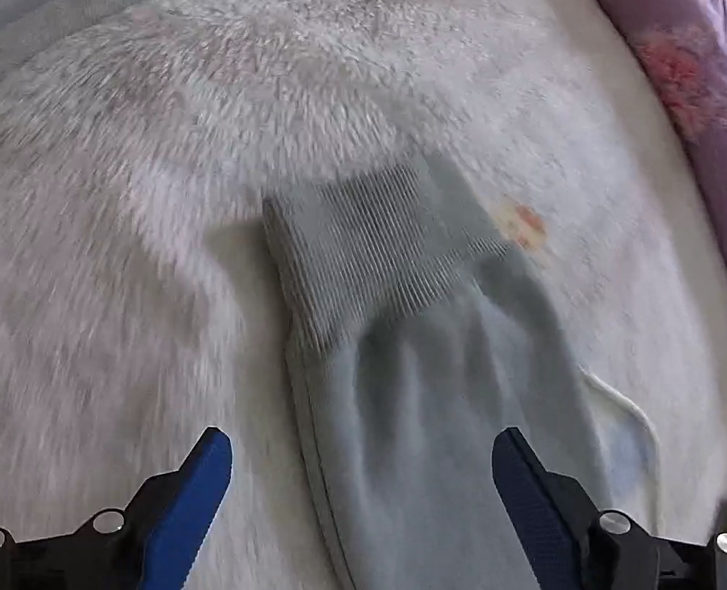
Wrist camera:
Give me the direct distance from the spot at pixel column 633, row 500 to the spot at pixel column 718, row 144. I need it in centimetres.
About 35.1 centimetres

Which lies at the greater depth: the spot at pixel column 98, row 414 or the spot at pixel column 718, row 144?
The spot at pixel column 718, row 144

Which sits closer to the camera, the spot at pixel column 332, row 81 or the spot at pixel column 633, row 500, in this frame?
The spot at pixel column 332, row 81

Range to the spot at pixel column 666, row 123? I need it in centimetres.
About 29.5 centimetres

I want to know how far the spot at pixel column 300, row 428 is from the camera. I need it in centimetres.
About 12.7 centimetres

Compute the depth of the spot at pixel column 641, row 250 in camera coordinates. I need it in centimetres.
About 22.6 centimetres

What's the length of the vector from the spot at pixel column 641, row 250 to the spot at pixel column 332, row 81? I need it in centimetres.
About 20.0 centimetres

